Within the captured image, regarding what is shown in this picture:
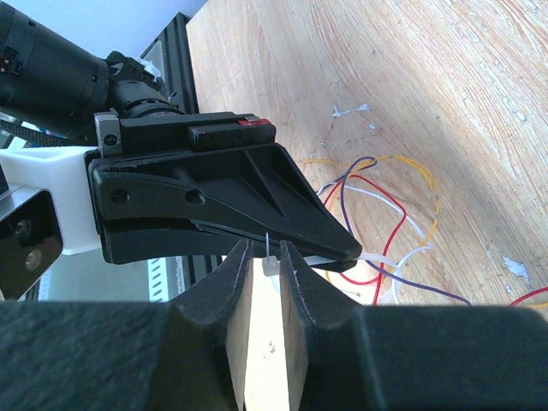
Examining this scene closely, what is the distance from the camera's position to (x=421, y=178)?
0.873 feet

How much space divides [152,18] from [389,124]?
0.57 meters

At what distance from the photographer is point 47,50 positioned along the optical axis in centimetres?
18.3

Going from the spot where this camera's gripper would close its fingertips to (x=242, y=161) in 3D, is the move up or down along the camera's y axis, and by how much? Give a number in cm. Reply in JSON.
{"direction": "up", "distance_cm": 4.2}

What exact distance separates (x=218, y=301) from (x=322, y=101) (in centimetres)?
31.2

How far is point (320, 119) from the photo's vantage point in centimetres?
34.9

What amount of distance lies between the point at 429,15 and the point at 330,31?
0.11 meters

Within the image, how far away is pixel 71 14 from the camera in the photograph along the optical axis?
1.989ft

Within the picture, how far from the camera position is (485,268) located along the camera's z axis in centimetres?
22.2

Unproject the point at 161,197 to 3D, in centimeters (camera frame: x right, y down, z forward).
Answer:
(-5.2, -0.5, 15.3)

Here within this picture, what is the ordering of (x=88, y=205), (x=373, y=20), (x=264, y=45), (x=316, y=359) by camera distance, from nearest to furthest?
(x=316, y=359) < (x=88, y=205) < (x=373, y=20) < (x=264, y=45)

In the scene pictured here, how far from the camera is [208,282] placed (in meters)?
0.09

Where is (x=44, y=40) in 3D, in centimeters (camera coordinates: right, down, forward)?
(-12.7, -9.1, 18.2)

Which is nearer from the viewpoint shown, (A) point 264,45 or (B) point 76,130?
(B) point 76,130

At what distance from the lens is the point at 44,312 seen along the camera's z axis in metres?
0.03

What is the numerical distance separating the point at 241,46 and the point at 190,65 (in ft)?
0.41

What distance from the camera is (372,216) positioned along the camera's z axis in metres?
0.28

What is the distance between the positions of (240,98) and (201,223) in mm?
320

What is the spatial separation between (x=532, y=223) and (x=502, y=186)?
0.03m

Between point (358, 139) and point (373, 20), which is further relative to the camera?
point (373, 20)

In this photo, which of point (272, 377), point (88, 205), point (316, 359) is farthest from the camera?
point (272, 377)

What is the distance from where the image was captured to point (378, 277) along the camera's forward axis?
10.46 inches

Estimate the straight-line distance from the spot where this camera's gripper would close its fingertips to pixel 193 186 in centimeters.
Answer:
4.3

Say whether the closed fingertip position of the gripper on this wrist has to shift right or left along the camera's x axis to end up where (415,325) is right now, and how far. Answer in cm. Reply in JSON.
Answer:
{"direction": "right", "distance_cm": 1.9}

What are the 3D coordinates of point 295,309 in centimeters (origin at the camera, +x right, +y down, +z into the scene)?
(0.4, 2.3, 7.5)

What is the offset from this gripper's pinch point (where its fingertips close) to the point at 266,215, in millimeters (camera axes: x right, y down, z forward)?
(1, -14, 13)

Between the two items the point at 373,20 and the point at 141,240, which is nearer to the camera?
the point at 141,240
